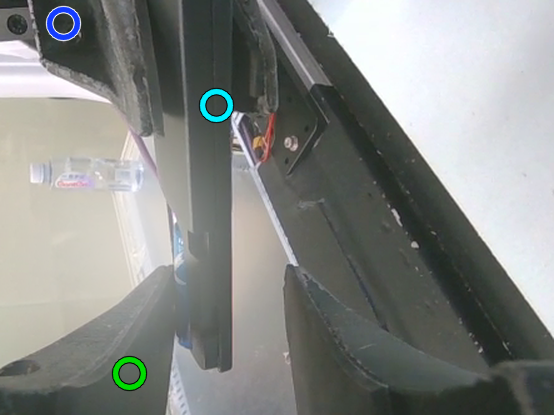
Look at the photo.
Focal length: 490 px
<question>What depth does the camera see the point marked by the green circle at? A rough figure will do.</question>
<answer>79mm</answer>
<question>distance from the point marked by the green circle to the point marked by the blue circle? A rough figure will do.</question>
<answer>105mm</answer>
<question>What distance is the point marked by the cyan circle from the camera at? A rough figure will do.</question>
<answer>88mm</answer>
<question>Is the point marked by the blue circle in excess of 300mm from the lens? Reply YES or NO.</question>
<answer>NO</answer>
